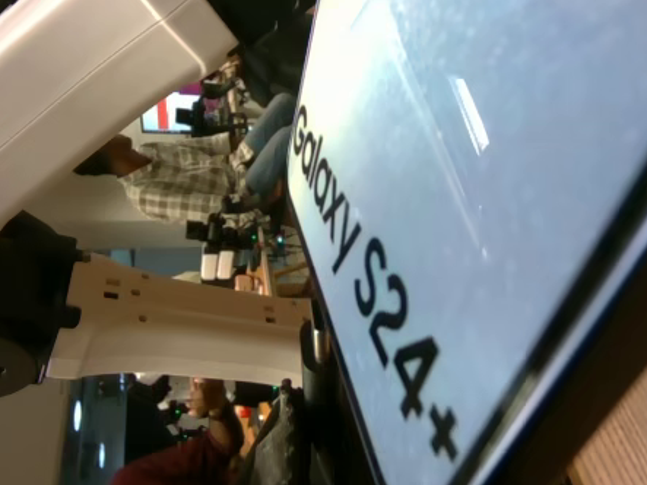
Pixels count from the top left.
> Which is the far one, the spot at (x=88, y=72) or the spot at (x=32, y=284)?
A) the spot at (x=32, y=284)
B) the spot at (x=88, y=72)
A)
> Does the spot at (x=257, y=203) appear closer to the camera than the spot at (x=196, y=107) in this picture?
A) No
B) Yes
B)
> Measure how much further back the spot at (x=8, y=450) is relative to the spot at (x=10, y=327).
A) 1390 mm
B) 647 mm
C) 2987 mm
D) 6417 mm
C)
